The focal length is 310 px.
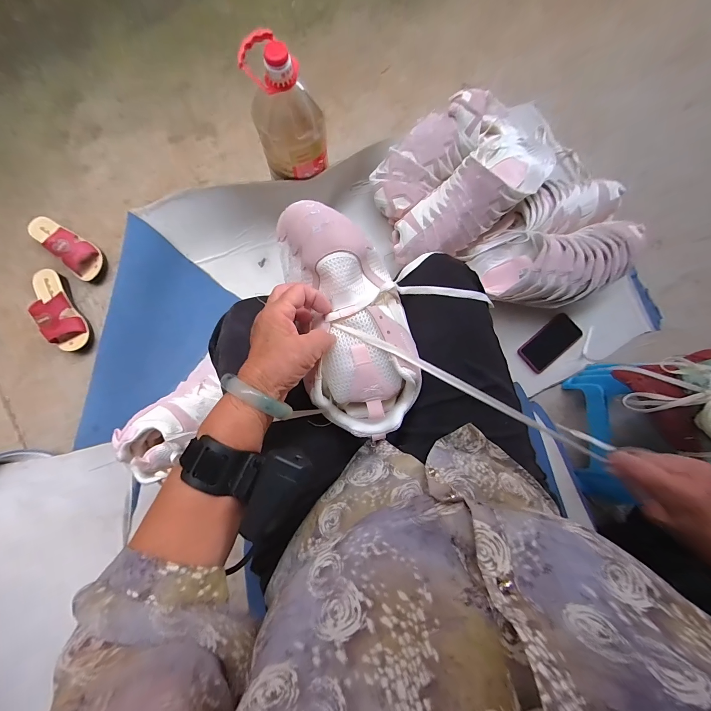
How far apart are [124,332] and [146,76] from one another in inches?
31.00

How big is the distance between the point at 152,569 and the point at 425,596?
179mm

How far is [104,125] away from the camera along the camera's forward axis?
0.897m

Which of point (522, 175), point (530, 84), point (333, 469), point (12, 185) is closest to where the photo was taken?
point (333, 469)

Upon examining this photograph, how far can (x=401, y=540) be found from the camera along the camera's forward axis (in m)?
0.216

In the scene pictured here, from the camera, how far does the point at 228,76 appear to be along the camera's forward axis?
90.6cm

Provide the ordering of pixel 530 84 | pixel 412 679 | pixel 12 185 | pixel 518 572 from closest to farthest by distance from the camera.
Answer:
pixel 412 679, pixel 518 572, pixel 12 185, pixel 530 84

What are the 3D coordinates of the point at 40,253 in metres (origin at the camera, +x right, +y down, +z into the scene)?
(-0.839, -0.273, 0.829)

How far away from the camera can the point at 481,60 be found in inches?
41.05

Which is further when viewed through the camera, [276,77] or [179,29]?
[179,29]

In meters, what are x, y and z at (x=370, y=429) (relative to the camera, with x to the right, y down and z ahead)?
(0.016, 0.081, 0.337)

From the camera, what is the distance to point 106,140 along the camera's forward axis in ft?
2.914

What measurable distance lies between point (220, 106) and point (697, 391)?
1.283 meters

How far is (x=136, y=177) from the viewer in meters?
0.883

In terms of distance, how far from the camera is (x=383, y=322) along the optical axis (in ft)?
1.039

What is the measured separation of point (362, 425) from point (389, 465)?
1.95 inches

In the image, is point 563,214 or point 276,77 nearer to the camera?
point 276,77

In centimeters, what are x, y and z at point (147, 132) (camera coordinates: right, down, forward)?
(-59.6, -64.0, 89.2)

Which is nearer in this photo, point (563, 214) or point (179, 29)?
point (563, 214)

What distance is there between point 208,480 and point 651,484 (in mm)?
408

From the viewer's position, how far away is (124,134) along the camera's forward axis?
0.892 meters

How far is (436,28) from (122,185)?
1110 mm

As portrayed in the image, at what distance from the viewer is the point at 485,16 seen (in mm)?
1069
